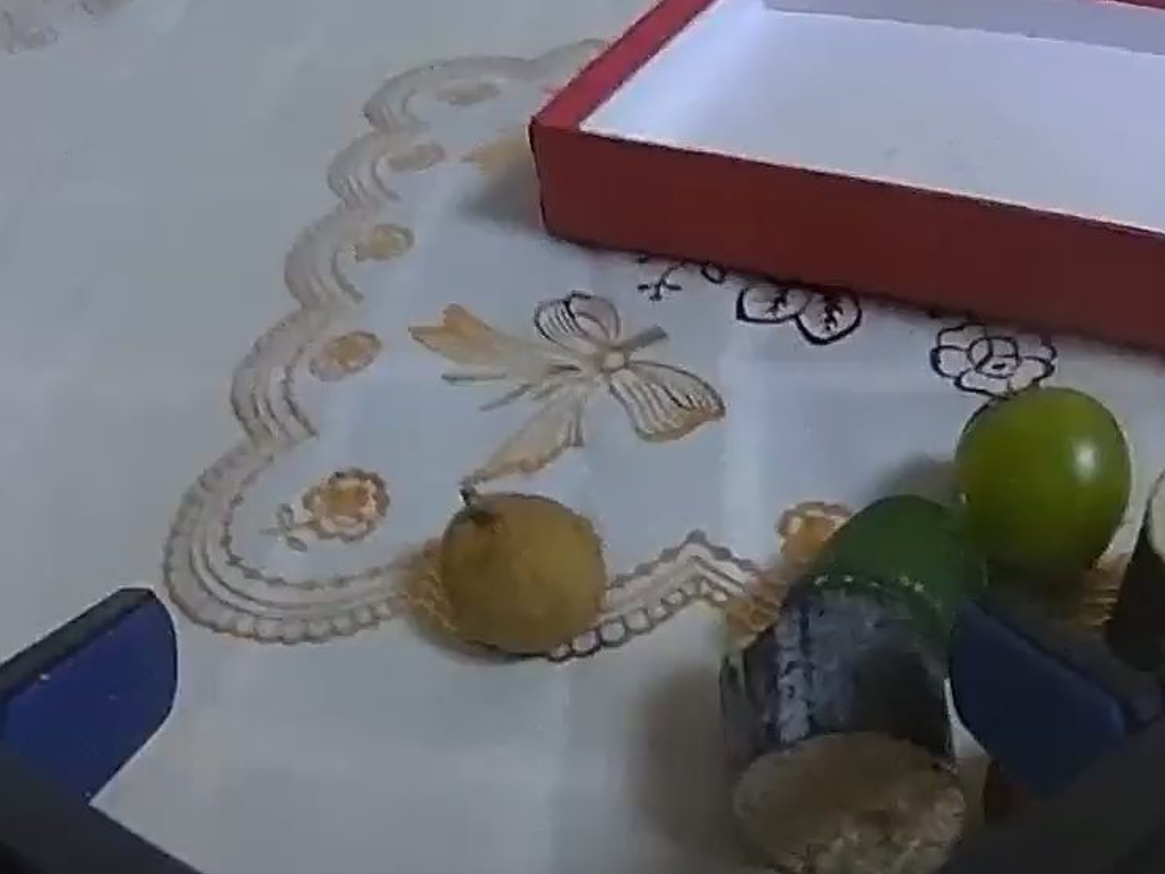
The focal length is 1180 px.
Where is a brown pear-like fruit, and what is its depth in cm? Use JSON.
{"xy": [524, 576], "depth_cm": 19.4}
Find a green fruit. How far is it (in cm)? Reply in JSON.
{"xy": [1044, 466], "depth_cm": 19.2}
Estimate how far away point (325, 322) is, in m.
0.30
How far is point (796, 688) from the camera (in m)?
0.16
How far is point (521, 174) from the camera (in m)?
0.35
